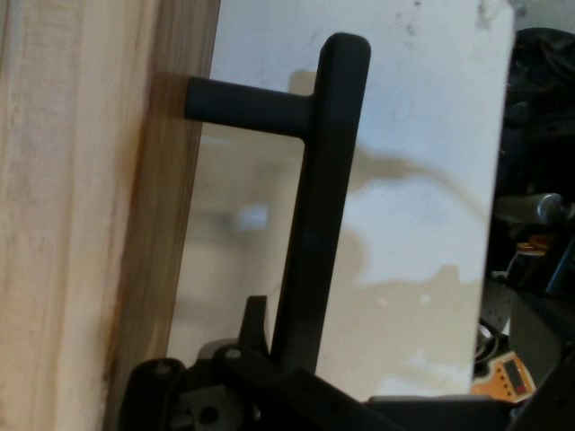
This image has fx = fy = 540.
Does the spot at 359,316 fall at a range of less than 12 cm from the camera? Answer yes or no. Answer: No
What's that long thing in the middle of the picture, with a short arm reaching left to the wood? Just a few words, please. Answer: A black bar handle
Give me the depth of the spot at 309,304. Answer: The camera is separated from the spot at 309,304 by 17.6 cm.
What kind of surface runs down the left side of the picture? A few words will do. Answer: Light brown wood
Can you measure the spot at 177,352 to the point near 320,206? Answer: Between the spot at 177,352 and the point near 320,206, the distance is 11.7 cm.
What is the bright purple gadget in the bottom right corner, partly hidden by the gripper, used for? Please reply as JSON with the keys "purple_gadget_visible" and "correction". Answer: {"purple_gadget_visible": false, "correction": "The gadget in the bottom right is orange, not purple, and its use isn't clear from the photo."}
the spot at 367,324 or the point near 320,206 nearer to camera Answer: Of the point near 320,206 and the spot at 367,324, the one nearer the lens is the point near 320,206.
